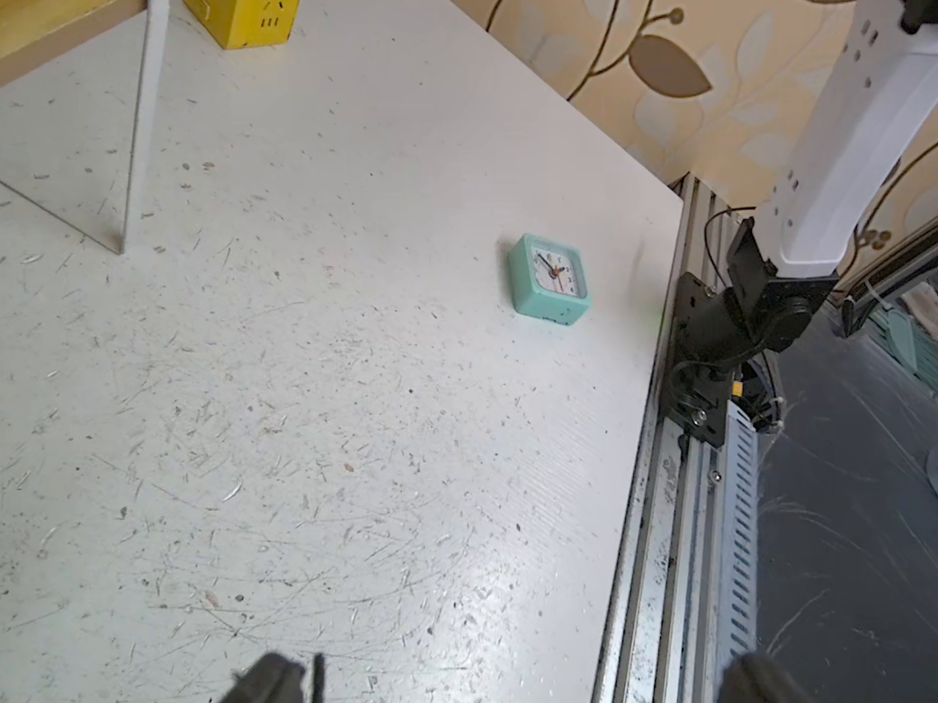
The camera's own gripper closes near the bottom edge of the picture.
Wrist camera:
Q: Is the gripper pointing at the mint-green square alarm clock tightly enough, meaning within 0.04 m?
1) Yes
2) No
A: 2
Q: Going 0.9 m along the direction the fingers point: short of the mint-green square alarm clock still?
1) Yes
2) No
A: 2
